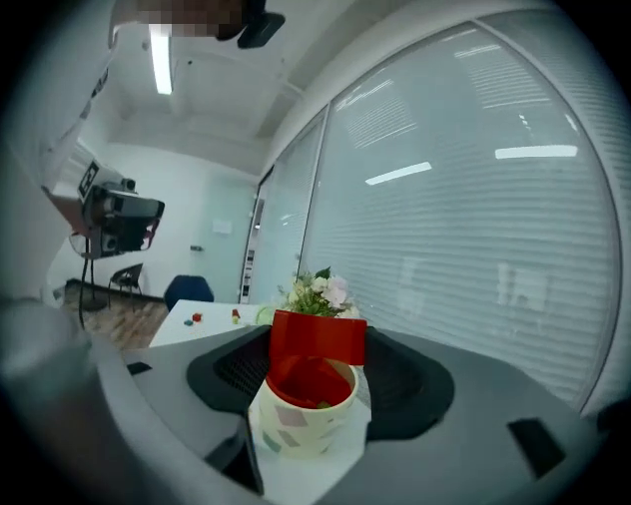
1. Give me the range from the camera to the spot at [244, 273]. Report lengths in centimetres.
That's 238.3 cm.
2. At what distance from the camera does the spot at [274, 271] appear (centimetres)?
110.8 cm, roughly.
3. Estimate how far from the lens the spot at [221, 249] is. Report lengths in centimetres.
That's 218.1 cm.
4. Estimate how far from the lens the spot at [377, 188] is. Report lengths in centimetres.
Somewhere near 47.8 cm.
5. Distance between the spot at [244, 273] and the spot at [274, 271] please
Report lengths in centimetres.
The distance is about 156.3 cm.
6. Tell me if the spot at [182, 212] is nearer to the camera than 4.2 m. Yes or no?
Yes.
